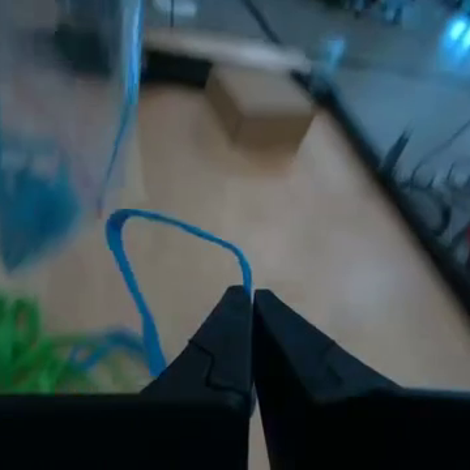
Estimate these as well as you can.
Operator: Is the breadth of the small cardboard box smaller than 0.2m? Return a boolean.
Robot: true
